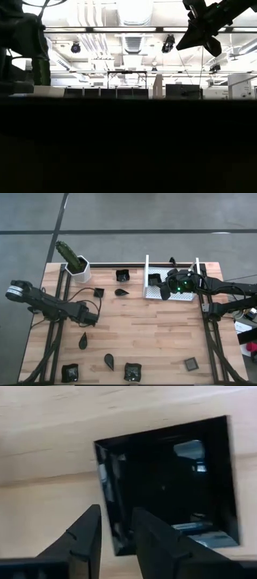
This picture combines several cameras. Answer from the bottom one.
Which way to the square plate seen at (170, 483) from the tool tip, left or right?
Answer: right
Figure out if the end effector must move up or down in its own image frame to point at the square plate seen at (170, 483).
Answer: up
How far is the square plate seen at (170, 483) from me, looking through this camera?
Answer: 0.117 meters
